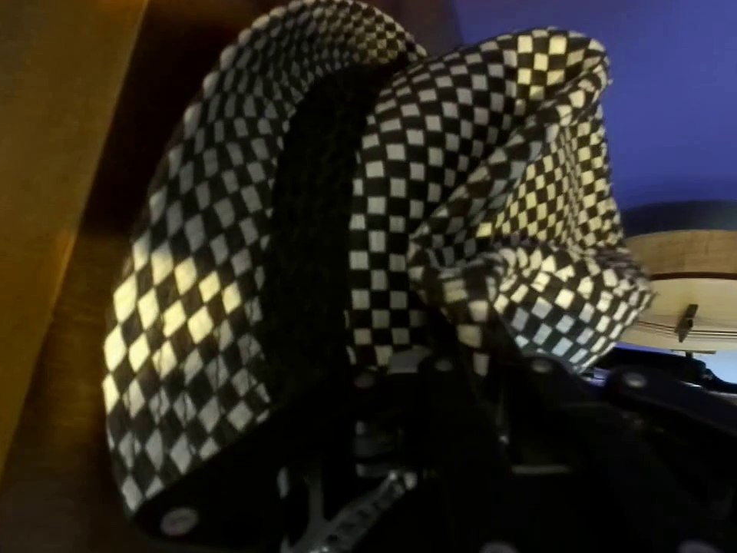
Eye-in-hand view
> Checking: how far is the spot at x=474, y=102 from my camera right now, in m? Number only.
0.166
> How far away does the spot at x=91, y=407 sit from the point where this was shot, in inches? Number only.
5.1
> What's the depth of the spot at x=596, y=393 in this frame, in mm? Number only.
118
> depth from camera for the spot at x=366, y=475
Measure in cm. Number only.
12.2
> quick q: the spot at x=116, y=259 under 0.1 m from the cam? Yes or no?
no
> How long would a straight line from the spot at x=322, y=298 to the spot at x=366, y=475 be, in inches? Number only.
1.9
